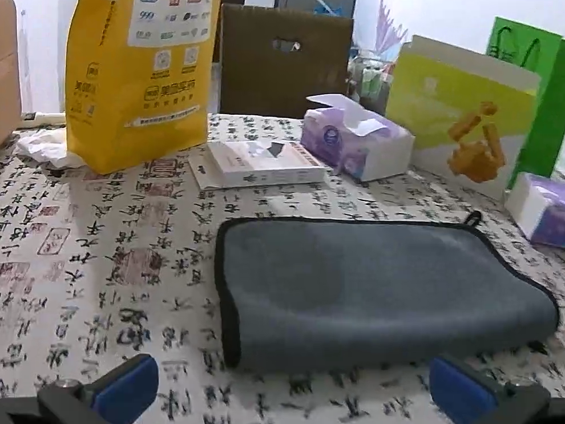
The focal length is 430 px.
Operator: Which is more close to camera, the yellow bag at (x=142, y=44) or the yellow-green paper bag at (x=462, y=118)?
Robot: yellow bag
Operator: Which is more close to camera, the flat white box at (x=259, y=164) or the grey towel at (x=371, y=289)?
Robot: grey towel
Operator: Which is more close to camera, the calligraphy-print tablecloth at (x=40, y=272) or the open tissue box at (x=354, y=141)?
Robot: calligraphy-print tablecloth
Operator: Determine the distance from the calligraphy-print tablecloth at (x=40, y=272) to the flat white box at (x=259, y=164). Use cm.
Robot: 28.2
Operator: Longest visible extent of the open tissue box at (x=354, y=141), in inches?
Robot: 6.6
